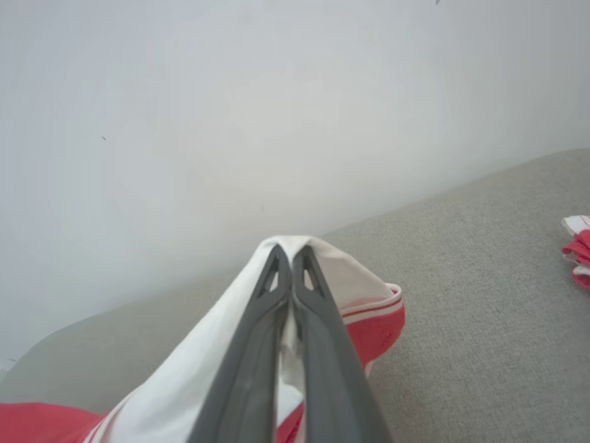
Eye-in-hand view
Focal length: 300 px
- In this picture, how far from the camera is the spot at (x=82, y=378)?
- 16.0 inches
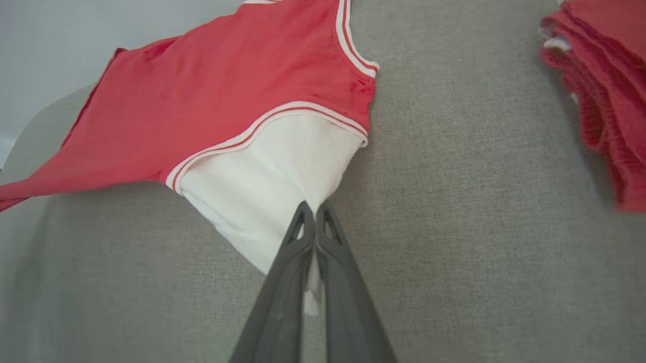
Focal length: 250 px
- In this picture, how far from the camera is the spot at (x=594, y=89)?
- 5.4 inches
